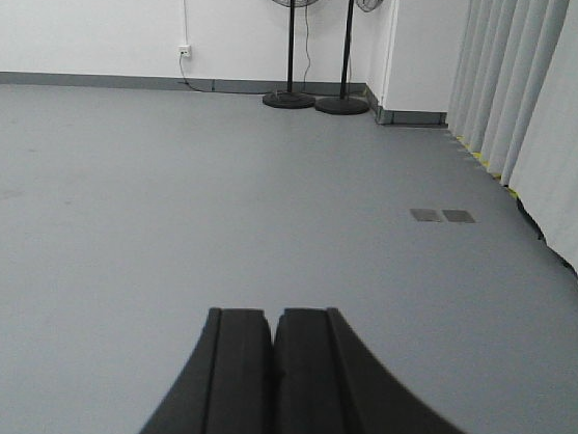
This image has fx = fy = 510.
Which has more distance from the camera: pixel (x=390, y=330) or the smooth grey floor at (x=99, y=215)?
smooth grey floor at (x=99, y=215)
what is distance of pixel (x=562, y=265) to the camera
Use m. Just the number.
1.85
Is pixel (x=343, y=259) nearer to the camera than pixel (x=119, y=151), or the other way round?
pixel (x=343, y=259)
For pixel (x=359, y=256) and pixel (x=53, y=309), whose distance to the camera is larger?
pixel (x=359, y=256)
